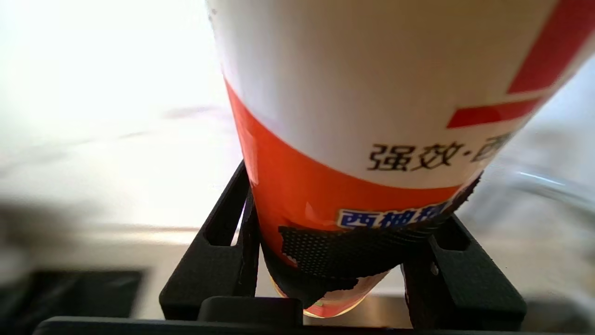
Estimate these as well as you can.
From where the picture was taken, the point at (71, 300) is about 21 in away.
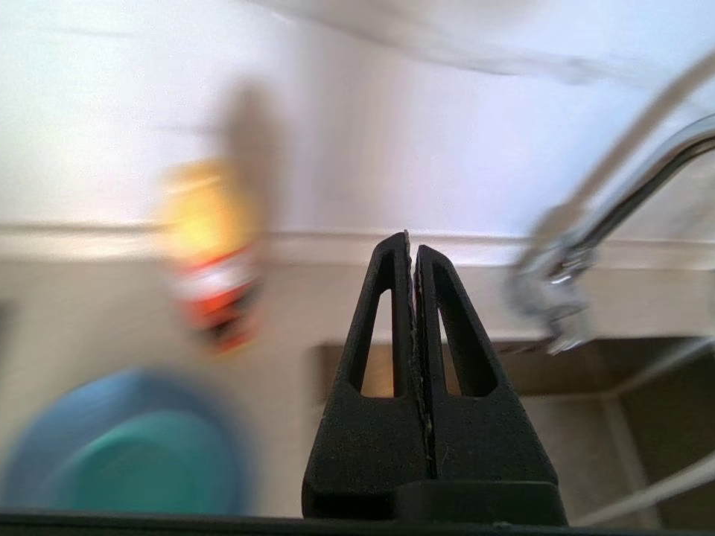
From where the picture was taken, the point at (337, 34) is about 13 in away.
